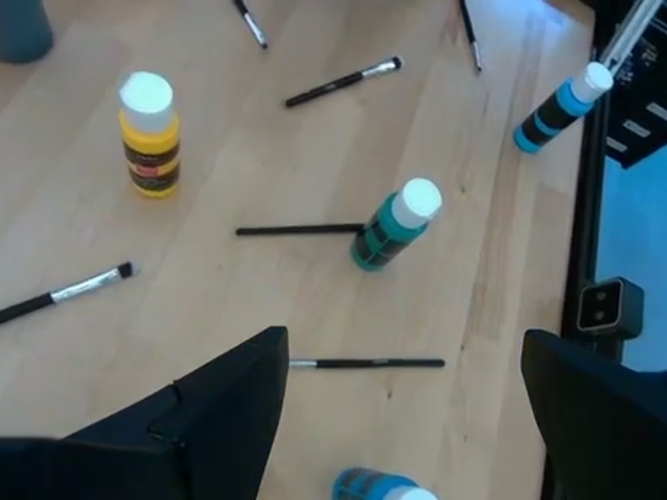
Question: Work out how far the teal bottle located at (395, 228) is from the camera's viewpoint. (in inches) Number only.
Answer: 12.2

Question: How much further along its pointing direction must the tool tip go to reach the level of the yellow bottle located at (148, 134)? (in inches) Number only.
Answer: 7.2

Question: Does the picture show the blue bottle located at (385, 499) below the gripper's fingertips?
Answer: yes

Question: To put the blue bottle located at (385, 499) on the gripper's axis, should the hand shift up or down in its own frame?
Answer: down

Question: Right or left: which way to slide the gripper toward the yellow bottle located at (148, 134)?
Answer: left

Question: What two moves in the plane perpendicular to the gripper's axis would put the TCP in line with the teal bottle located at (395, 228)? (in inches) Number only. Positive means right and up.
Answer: (0.5, -1.1)

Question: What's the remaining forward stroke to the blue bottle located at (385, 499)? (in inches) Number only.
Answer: 3.7

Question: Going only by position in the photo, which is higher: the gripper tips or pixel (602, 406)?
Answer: the gripper tips

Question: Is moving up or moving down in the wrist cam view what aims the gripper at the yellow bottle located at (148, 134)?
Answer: up

